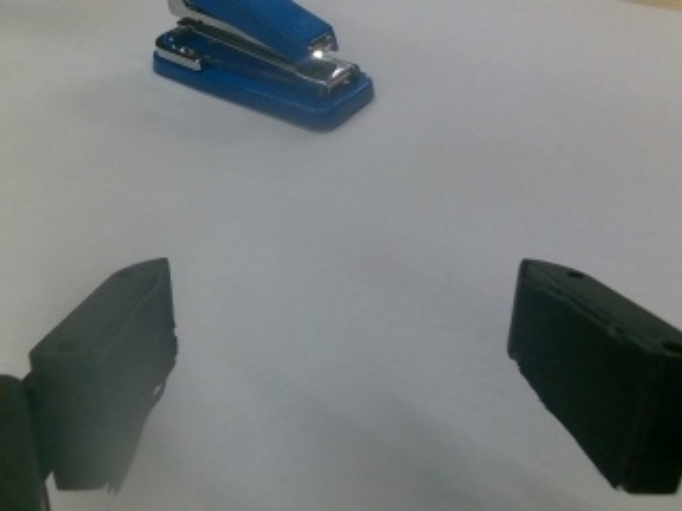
delta depth pixel (412, 220) vs pixel (226, 422)?
a: 11.9 cm b: 5.9 cm
b

From this vantage point, how far off is pixel (572, 56)?
a: 28.5 cm b: 13.5 cm
a

Quick one: depth of pixel (182, 69)?
a: 50.7 cm b: 17.9 cm c: 25.3 cm d: 35.8 cm
c

If I drew a straight line from pixel (412, 220) to pixel (22, 150), how long would it be?
a: 19.2 cm b: 9.2 cm
a

Pixel (22, 150) is how far from the camera?
a: 5.9 cm b: 11.2 cm c: 21.6 cm d: 3.0 cm
c

Tell me the distance from the viewpoint to pixel (501, 50).
a: 29.1 cm b: 17.3 cm
a

What's the z-distance of pixel (382, 152) from the camera?
a: 14.5 cm b: 21.9 cm
b

Can you measure pixel (182, 69) to pixel (226, 422)?
a: 13.3 cm b: 20.5 cm
b

